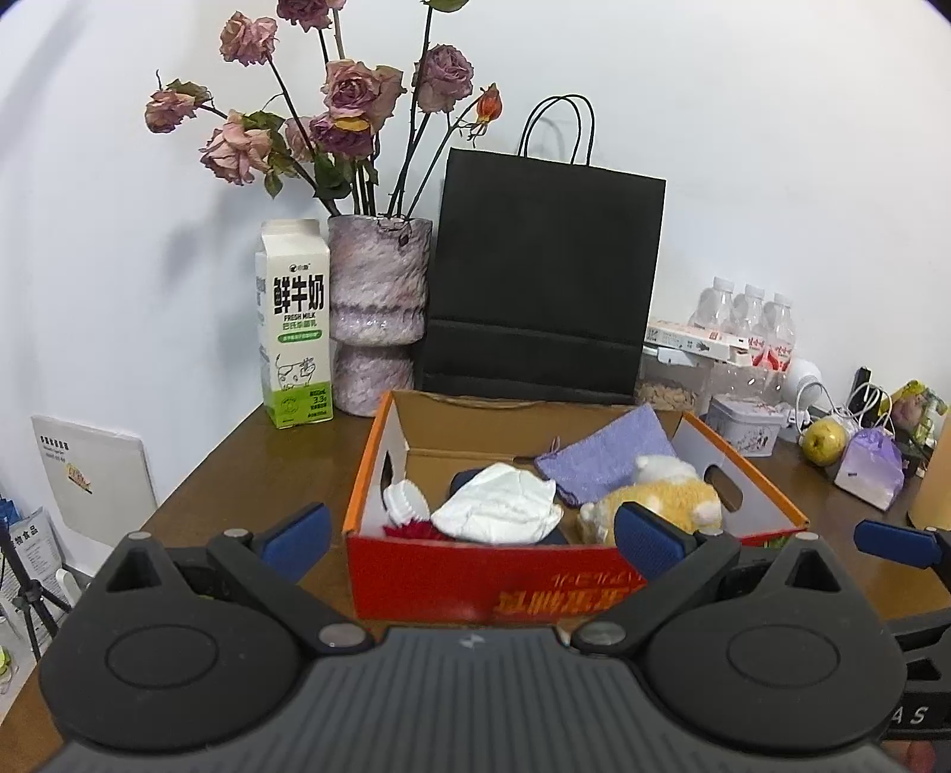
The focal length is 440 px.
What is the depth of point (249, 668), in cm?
4.7
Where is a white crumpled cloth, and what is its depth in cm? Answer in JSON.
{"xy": [499, 506], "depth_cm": 29.8}
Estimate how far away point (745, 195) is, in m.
0.528
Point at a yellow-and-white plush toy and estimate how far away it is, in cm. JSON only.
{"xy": [660, 496], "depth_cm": 29.5}
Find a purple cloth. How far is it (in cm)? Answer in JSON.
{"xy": [605, 458], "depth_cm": 43.8}
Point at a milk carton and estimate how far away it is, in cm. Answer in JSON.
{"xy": [295, 324], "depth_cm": 44.8}
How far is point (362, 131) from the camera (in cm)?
34.4
